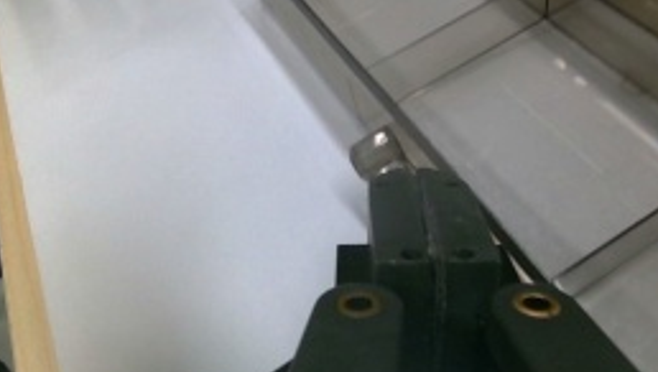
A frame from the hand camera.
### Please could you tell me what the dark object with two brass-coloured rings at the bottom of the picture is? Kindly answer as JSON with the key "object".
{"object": "gripper"}

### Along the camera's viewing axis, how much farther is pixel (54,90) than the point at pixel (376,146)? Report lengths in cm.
About 8.4 cm.

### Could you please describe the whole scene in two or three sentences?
A dark gripper with two closed jaws reaches in from the bottom of the picture, with a small shiny metallic piece at its tips. To the left is a plain white surface with a light wooden edge, and to the right is a clear-walled container or tray with divided compartments.

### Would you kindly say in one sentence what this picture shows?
The picture shows a dark robotic gripper with a small shiny metallic piece at its tips, between a plain white surface and a transparent, divided container.

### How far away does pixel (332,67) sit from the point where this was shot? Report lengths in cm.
About 16.3 cm.

